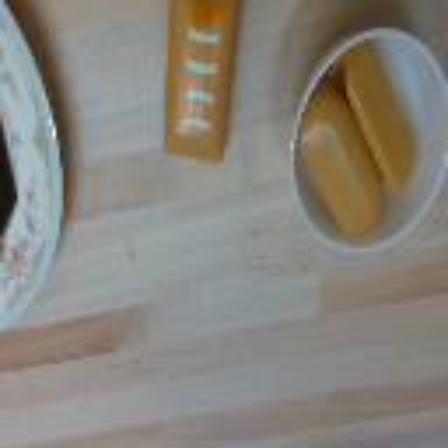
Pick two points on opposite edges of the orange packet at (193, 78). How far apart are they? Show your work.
Physical span ≈ 4.6 cm
Endpoints: (166, 77), (232, 81)
Apparent span = √((232 − 166)² + (81 − 77)²) = 66 px
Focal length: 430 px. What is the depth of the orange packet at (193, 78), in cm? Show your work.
Distance from the camera = focal length × physical span ÷ apparent span = 430 × 4.6 ÷ 66 = 30.0 cm
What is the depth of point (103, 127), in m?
0.334
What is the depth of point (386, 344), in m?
0.389
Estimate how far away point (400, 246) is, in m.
0.361
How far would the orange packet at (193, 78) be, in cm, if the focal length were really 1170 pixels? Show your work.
Distance from the camera = focal length × physical span ÷ apparent span = 1170 × 4.6 ÷ 66 = 81.5 cm
